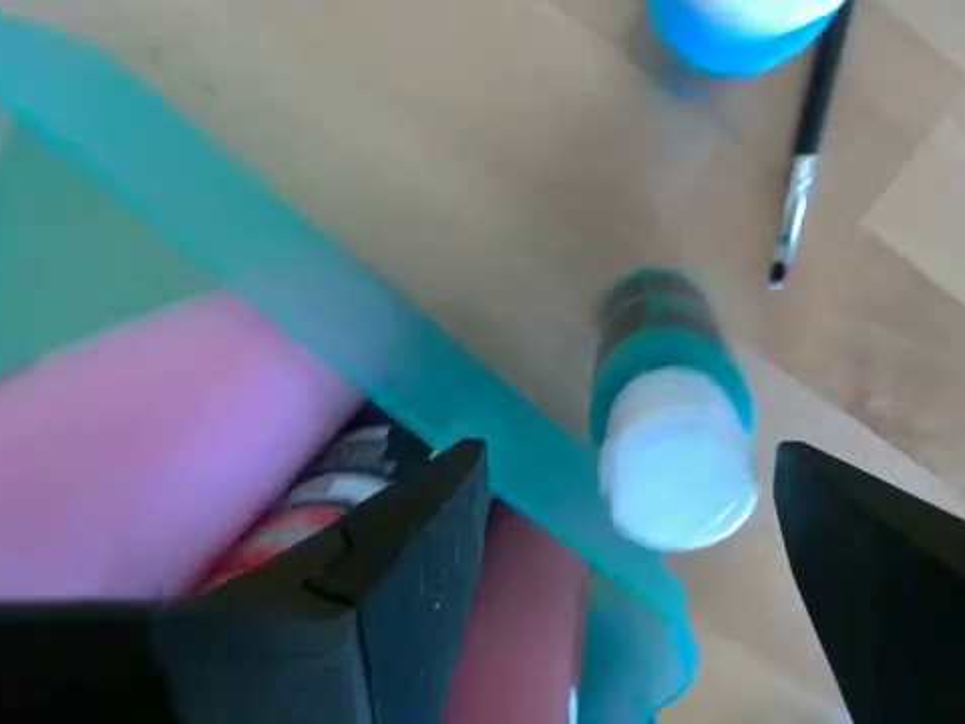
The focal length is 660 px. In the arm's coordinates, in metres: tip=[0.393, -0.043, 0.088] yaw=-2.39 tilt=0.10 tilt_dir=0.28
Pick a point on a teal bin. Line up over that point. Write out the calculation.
Teal bin: at (105, 218)
Spot straight below the gripper: (641, 468)
Offset right in the picture ≈ -0.167 m
Offset up in the picture ≈ 0.029 m
Picture right, in the arm's axes = (cos(yaw), sin(yaw)) = (cos(-2.39), sin(-2.39)) = (-0.731, -0.683)
Picture up, in the arm's axes = (-sin(yaw), cos(yaw)) = (0.683, -0.731)
Move = offset right × picture right + offset up × picture up = -0.167 × (-0.731, -0.683) + 0.029 × (0.683, -0.731) = (0.142, 0.093) m
Goal = tip + move = (0.393, -0.043) + (0.142, 0.093) = (0.535, 0.050) m
Length of the move = √(0.142² + 0.093²) = 0.170 m
Lined up to begin with (within 0.02 m)? 0.170 ≥ 0.02, so no
